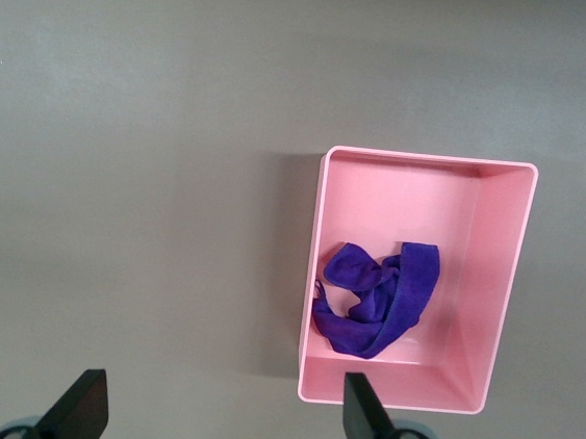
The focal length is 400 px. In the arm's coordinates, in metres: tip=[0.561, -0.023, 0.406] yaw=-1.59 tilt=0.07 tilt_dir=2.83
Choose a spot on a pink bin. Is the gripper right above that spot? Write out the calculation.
Pink bin: pixel (503, 285)
Spot straight below the gripper: (252, 223)
Error right in the picture ≈ 0.307 m
Error up in the picture ≈ -0.064 m
Picture right, in the arm's axes = (cos(yaw), sin(yaw)) = (cos(-1.59), sin(-1.59)) = (-0.019, -1.000)
Picture up, in the arm's axes = (-sin(yaw), cos(yaw)) = (1.000, -0.019)
Move = error right × picture right + error up × picture up = 0.307 × (-0.019, -1.000) + (-0.064) × (1.000, -0.019) = (-0.070, -0.306) m
New position = tip + move = (0.561, -0.023) + (-0.070, -0.306) = (0.491, -0.329) m
Distance to move = √((-0.070)² + (-0.306)²) = 0.314 m
Lined up (within 0.02 m)? 0.314 ≥ 0.02, so no
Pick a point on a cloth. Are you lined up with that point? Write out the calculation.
Cloth: pixel (378, 301)
Spot straight below the gripper: (252, 223)
Error right in the picture ≈ 0.170 m
Error up in the picture ≈ -0.102 m
Picture right, in the arm's axes = (cos(yaw), sin(yaw)) = (cos(-1.59), sin(-1.59)) = (-0.019, -1.000)
Picture up, in the arm's axes = (-sin(yaw), cos(yaw)) = (1.000, -0.019)
Move = error right × picture right + error up × picture up = 0.170 × (-0.019, -1.000) + (-0.102) × (1.000, -0.019) = (-0.105, -0.168) m
New position = tip + move = (0.561, -0.023) + (-0.105, -0.168) = (0.456, -0.191) m
Distance to move = √((-0.105)² + (-0.168)²) = 0.198 m
Lined up (within 0.02 m)? 0.198 ≥ 0.02, so no
